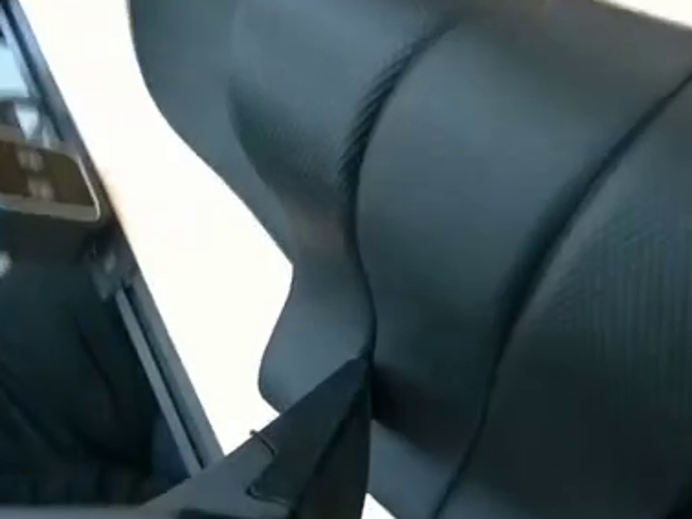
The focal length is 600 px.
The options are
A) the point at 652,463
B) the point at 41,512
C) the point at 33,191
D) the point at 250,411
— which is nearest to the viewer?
the point at 41,512

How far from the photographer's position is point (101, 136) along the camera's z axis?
0.254 meters

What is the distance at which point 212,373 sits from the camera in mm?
208

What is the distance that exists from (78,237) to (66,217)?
0.010 metres

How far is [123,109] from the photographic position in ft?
0.814

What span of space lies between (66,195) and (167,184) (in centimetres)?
4.6

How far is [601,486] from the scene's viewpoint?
0.072m

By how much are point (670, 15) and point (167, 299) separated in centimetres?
18.2

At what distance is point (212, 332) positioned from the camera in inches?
8.26

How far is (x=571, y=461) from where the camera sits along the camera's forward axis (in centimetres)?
7.5

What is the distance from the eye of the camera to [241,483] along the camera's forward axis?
2.46 inches

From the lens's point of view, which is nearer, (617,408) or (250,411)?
(617,408)

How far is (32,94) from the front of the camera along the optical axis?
0.938ft

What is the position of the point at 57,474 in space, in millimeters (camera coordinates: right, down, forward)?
(-233, 175, 498)

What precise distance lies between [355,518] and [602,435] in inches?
1.50

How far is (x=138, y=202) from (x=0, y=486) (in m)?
0.367

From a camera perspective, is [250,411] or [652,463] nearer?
[652,463]

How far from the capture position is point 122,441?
500 millimetres

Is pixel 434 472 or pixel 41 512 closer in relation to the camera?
pixel 41 512

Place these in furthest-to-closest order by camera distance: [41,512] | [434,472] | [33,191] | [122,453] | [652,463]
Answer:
[122,453], [33,191], [434,472], [652,463], [41,512]

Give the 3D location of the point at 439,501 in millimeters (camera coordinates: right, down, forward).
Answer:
(15, 40, 94)

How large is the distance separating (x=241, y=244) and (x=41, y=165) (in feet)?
0.327

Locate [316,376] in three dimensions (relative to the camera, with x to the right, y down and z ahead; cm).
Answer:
(-0.5, 2.2, 10.9)
